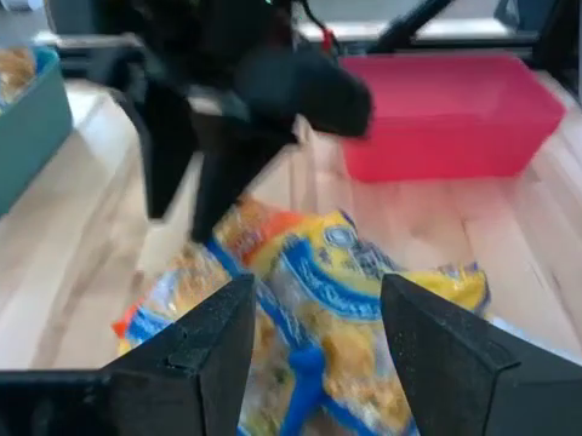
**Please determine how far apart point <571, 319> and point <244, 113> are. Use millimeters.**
Straight line: 255 mm.

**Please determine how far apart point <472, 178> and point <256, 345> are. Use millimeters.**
Straight line: 271 mm.

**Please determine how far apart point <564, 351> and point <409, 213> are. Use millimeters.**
Straight line: 145 mm.

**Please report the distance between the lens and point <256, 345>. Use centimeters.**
The camera is 19.9 cm from point <256, 345>.

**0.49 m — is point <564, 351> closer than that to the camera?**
yep

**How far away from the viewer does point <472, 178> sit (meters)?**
About 0.368 m from the camera.

